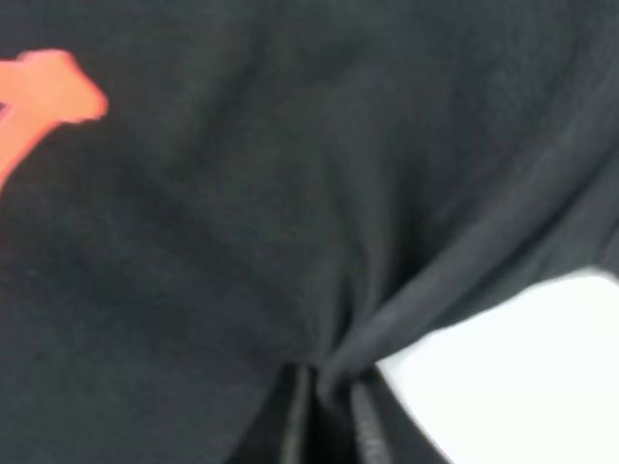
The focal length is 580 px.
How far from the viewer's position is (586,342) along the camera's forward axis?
4.65 inches

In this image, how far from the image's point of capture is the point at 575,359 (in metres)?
0.12

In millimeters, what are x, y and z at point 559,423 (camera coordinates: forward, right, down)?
(115, 49, 37)

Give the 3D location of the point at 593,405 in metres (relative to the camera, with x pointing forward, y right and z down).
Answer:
(0.100, 0.048, 0.029)

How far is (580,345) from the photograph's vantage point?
11.8cm

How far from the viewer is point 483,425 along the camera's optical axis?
12.4 cm

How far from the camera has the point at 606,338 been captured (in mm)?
117

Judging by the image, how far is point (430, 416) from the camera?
125 millimetres

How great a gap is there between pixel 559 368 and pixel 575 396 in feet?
0.04

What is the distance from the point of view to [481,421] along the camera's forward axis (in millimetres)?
124

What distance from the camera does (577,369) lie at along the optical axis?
0.12m
